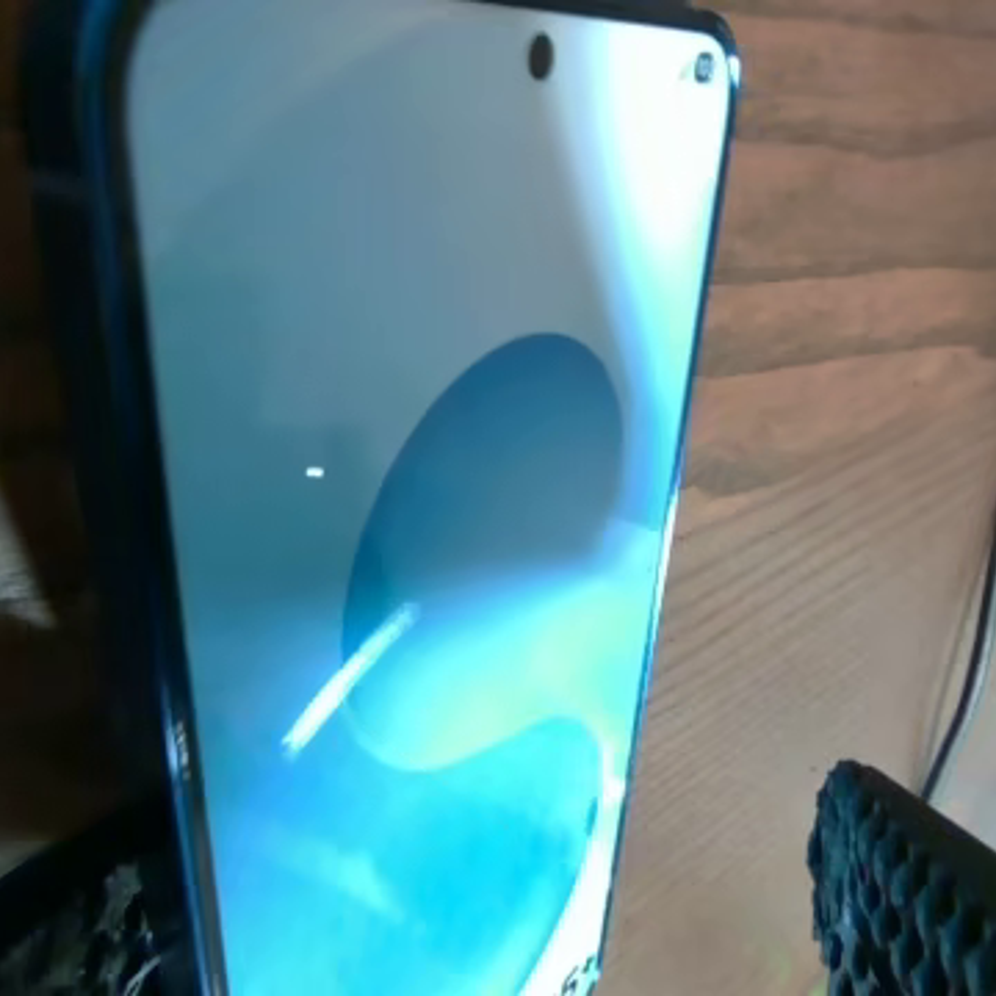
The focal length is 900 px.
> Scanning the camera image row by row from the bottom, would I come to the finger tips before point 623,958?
no
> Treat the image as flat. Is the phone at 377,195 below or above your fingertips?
above
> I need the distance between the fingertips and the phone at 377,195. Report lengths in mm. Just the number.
64
